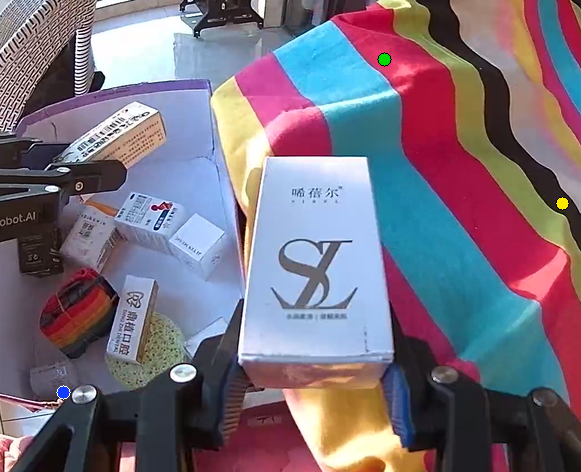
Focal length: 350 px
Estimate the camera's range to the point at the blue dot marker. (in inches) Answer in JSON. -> {"value_in": 9.2}
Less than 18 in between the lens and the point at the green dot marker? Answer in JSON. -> {"value": true}
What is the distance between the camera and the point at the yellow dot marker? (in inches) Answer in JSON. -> {"value_in": 9.6}
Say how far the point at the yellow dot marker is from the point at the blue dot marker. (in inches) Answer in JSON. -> {"value_in": 18.8}
